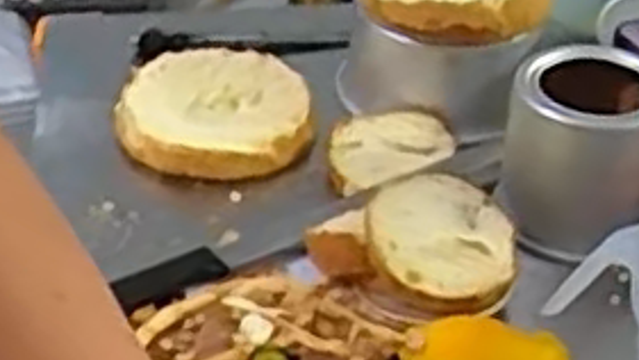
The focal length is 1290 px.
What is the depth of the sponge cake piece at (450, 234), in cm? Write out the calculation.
Endpoints: (366, 243), (517, 243)
Physical size ≈ 9.1 cm
Size in the image = 517 - 366 = 151 px
Distance = focal length · physical size / size in the image = 1290 · 9.1 / 151 = 77.7 cm
